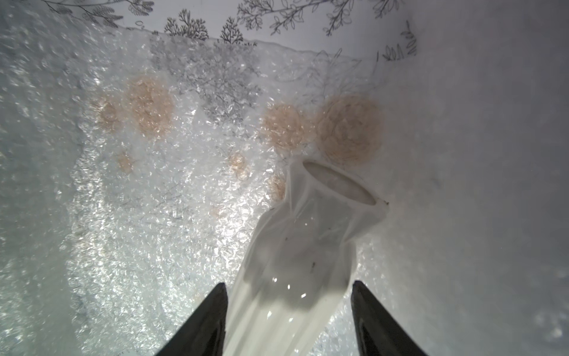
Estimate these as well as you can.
In terms of distance to the camera, between the surface at column 60, row 134 and the surface at column 145, row 293 the larger belongs to the surface at column 145, row 293.
From where the picture was taken, the surface at column 451, row 217 is about 12 cm away.
The surface at column 144, row 206 lies at roughly 18 cm from the camera.
The z-distance from the camera to the surface at column 145, row 201 is 18 cm.
In this image, the depth of the surface at column 150, row 204 is roughly 17 cm.
